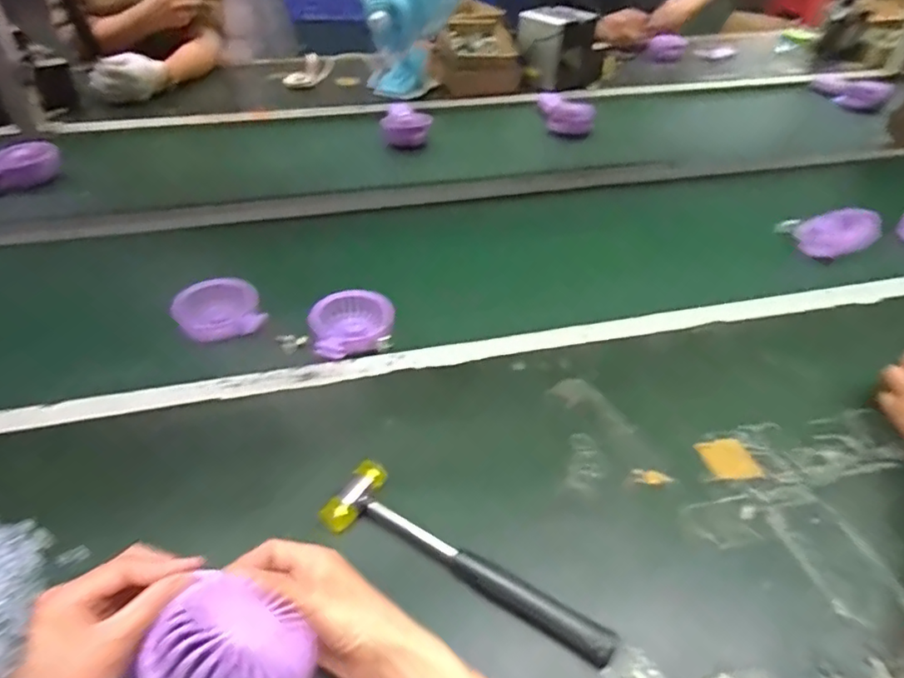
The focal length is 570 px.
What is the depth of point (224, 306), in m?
0.654
